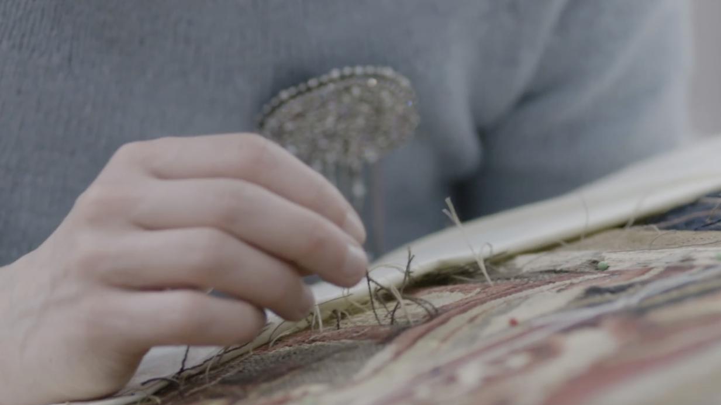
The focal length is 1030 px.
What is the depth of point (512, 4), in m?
0.417
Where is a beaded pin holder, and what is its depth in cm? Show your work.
Position in the image: (347, 130)
Edges: (310, 79), (380, 251)
Size in the image = √((380 - 310)² + (251 - 79)²) = 186 px
Real size ≈ 7.0 cm
Depth = focal length × real size / size in the image = 1030 × 7.0 / 186 = 38.8 cm
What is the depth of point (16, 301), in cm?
26.7
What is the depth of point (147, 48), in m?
0.356
